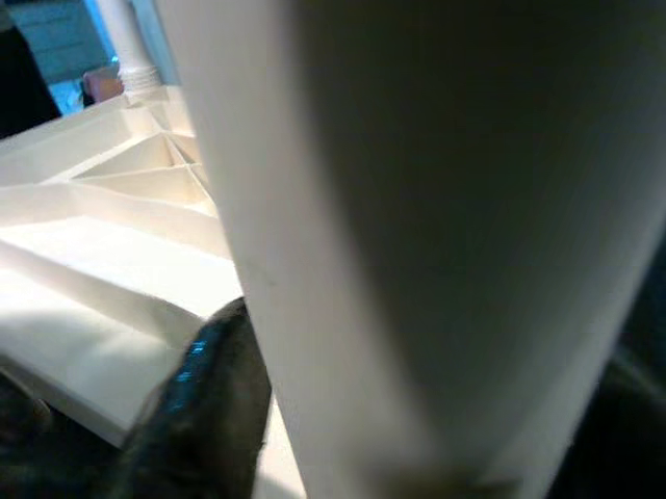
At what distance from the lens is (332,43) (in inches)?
1.49

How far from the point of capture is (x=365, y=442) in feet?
0.20

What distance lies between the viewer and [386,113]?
4.0cm

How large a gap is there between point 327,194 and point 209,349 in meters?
0.04

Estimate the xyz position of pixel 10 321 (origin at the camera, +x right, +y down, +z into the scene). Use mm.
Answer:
(-182, 44, 237)

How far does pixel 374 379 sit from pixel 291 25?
0.04 metres

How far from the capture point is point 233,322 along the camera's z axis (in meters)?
0.07

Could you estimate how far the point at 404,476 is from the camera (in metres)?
0.06

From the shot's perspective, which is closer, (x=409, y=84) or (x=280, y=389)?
(x=409, y=84)

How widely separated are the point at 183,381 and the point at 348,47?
5.3cm

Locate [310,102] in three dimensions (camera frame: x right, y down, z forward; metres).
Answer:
(-0.002, -0.014, 0.041)

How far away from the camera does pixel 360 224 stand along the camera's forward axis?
0.05 meters

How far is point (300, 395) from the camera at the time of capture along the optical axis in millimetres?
60

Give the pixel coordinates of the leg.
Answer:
(395, 239)

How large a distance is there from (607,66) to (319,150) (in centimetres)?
3.1

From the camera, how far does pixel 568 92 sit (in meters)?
0.04
